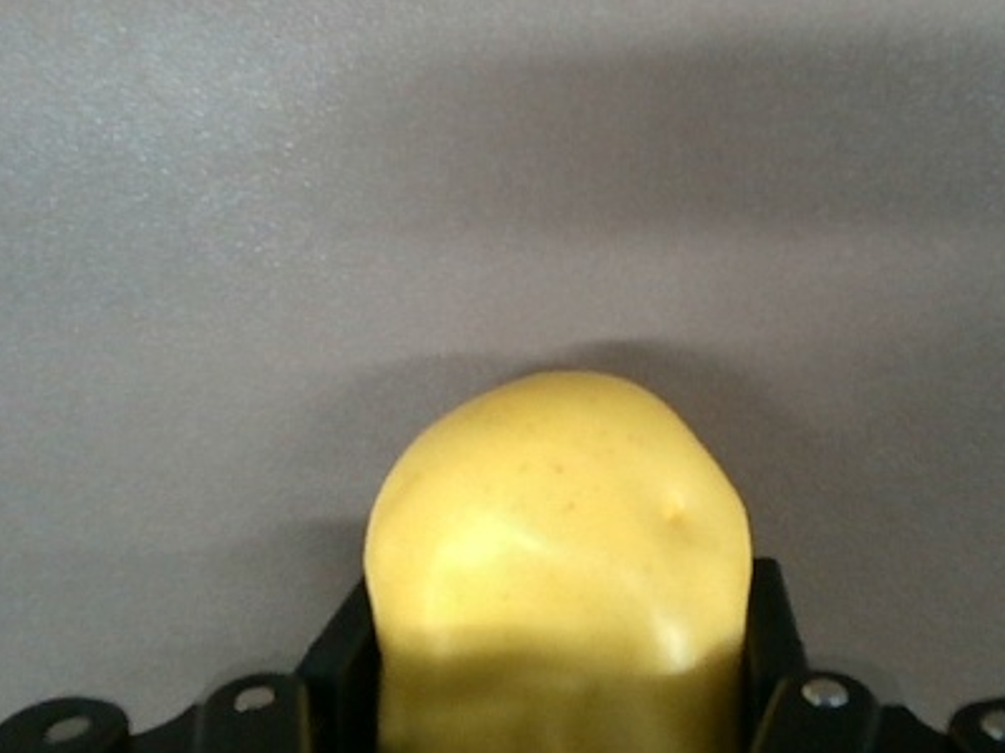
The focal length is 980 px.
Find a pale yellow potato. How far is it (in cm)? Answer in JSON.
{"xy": [557, 550], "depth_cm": 12.3}
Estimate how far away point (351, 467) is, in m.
0.15
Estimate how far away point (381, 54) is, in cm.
14.6
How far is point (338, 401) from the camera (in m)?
0.15
